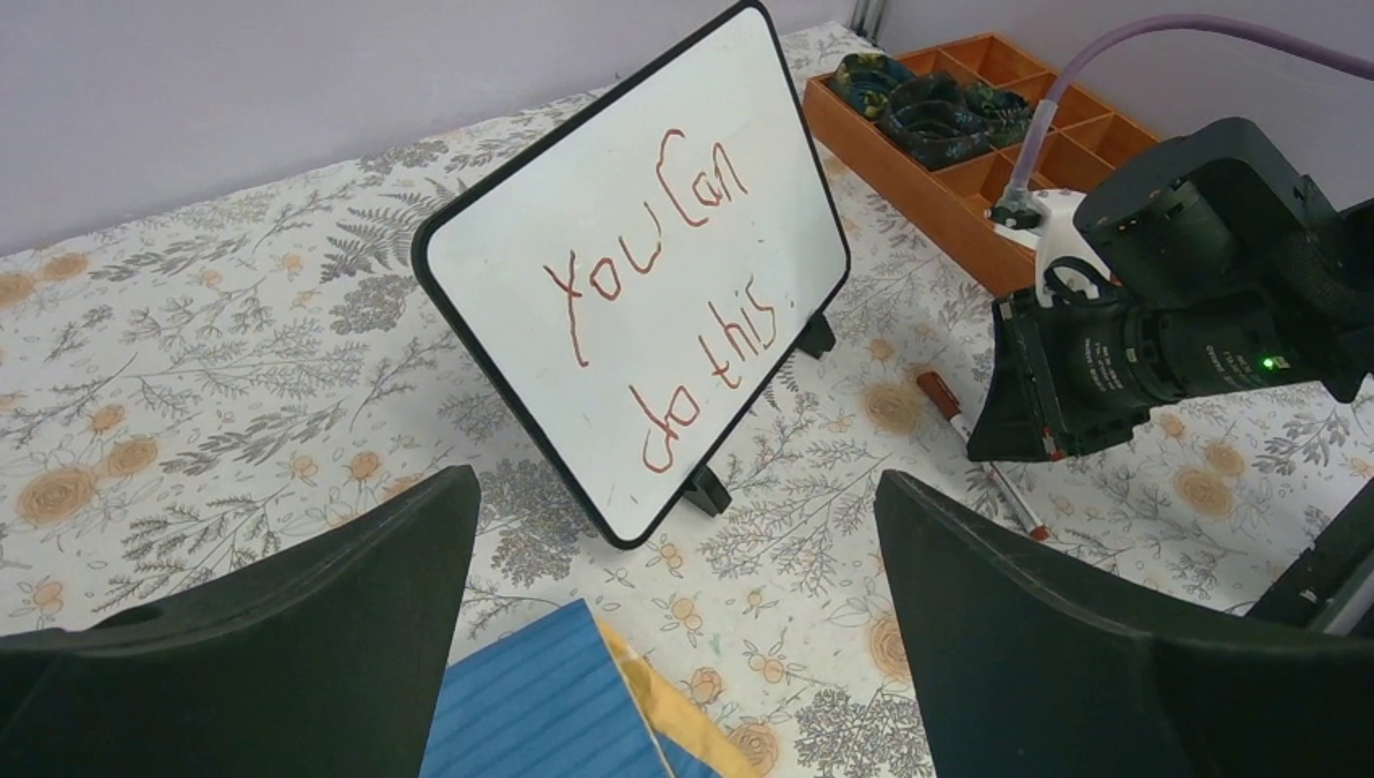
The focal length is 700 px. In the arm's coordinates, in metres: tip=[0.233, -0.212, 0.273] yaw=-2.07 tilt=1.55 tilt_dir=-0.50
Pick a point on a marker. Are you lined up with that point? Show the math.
Marker: at (932, 384)
Spot straight below the gripper: (651, 739)
Offset right in the image ≈ 0.197 m
Offset up in the image ≈ 0.250 m
Image right, in the arm's axes = (cos(yaw), sin(yaw)) = (cos(-2.07), sin(-2.07)) = (-0.479, -0.878)
Image up, in the arm's axes = (-sin(yaw), cos(yaw)) = (0.878, -0.479)
Move = offset right × image right + offset up × image up = 0.197 × (-0.479, -0.878) + 0.250 × (0.878, -0.479) = (0.125, -0.293) m
New position = tip + move = (0.233, -0.212) + (0.125, -0.293) = (0.358, -0.505) m
Distance to move = √(0.125² + (-0.293)²) = 0.319 m
Lined up (within 0.02 m)? 0.319 ≥ 0.02, so no
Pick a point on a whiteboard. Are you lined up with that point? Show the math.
Whiteboard: at (632, 266)
Spot straight below the gripper: (651, 739)
Offset right in the image ≈ -0.022 m
Offset up in the image ≈ 0.214 m
Image right, in the arm's axes = (cos(yaw), sin(yaw)) = (cos(-2.07), sin(-2.07)) = (-0.479, -0.878)
Image up, in the arm's axes = (-sin(yaw), cos(yaw)) = (0.878, -0.479)
Move = offset right × image right + offset up × image up = -0.022 × (-0.479, -0.878) + 0.214 × (0.878, -0.479) = (0.198, -0.083) m
New position = tip + move = (0.233, -0.212) + (0.198, -0.083) = (0.431, -0.295) m
Distance to move = √(0.198² + (-0.083)²) = 0.215 m
Lined up (within 0.02 m)? 0.215 ≥ 0.02, so no
